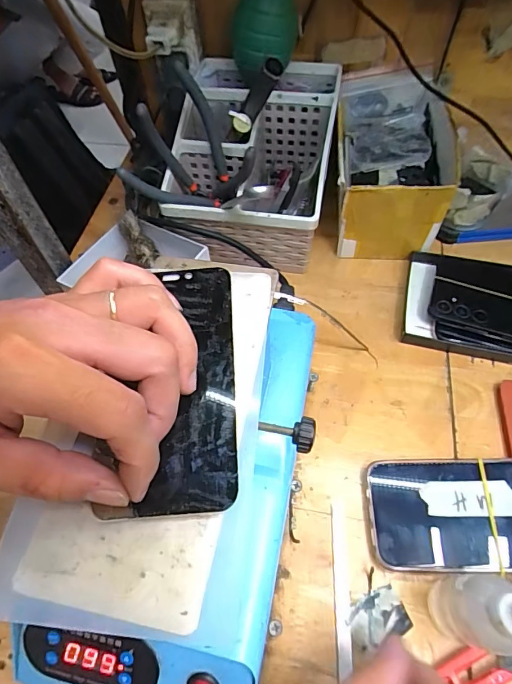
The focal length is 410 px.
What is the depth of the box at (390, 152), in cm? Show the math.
Opposite edges: (398, 68), (398, 259)
Real size ~ 19.3 cm
Size in pixels = 259 - 68 = 191 px
Depth = focal length * real size / size in pixels = 410 * 19.3 / 191 = 41.4 cm
